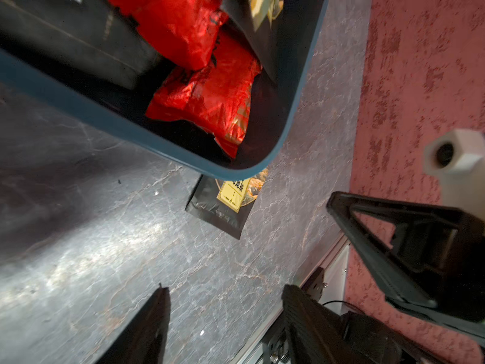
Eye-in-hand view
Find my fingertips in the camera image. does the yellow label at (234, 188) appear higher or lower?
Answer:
higher
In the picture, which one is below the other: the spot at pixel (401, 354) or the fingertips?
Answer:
the spot at pixel (401, 354)
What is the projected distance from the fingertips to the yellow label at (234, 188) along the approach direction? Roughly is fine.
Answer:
11 centimeters
